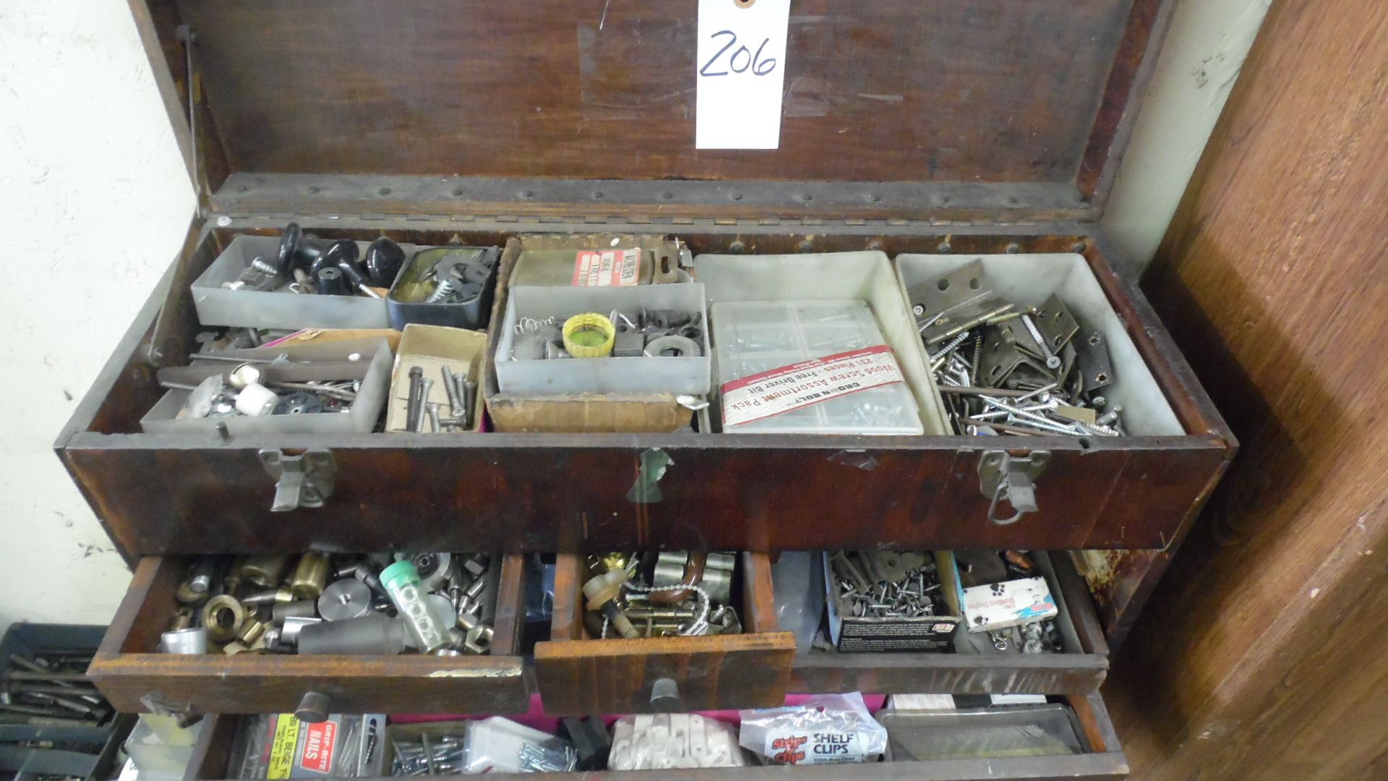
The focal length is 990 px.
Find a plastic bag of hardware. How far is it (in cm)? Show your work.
Pixel: (815, 731)
Endpoints: (739, 735), (885, 730)
Span in the image = √((885 - 739)² + (735 - 730)²) = 146 px
Physical span ≈ 8.2 cm
Distance = focal length × physical span / span in the image = 990 × 8.2 / 146 = 55.6 cm
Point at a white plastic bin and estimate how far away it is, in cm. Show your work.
Pixel: (1081, 306)
Endpoints: (898, 256), (1184, 431)
Span in the image = √((1184 - 898)² + (431 - 256)²) = 335 px
Physical span ≈ 19.7 cm
Distance = focal length × physical span / span in the image = 990 × 19.7 / 335 = 58.2 cm
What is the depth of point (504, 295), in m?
0.541
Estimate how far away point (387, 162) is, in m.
0.591
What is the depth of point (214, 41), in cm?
53.9
